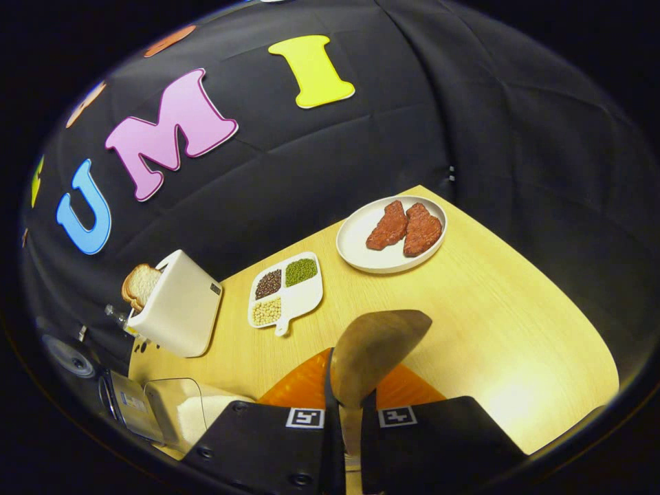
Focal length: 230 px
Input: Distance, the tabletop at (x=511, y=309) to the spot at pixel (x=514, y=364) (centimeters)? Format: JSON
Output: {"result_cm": 8.0}
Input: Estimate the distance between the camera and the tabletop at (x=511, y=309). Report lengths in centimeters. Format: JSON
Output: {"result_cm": 19.1}
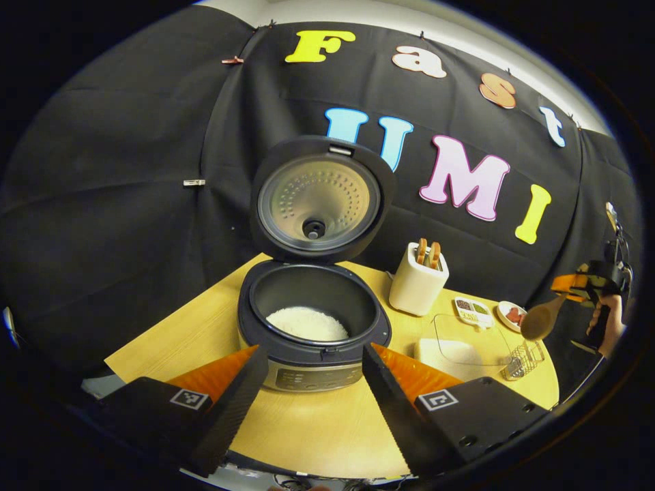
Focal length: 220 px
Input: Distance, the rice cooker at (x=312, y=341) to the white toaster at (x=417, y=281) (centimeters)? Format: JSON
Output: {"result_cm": 37.8}
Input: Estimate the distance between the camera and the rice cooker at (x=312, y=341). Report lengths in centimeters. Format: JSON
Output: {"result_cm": 24.2}
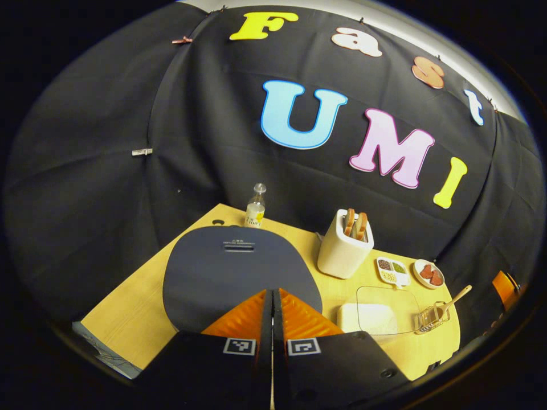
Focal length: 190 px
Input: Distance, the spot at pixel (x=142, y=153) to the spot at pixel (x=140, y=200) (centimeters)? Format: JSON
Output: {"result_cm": 26.5}
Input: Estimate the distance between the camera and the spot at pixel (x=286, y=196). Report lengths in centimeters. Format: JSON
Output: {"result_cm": 74.5}
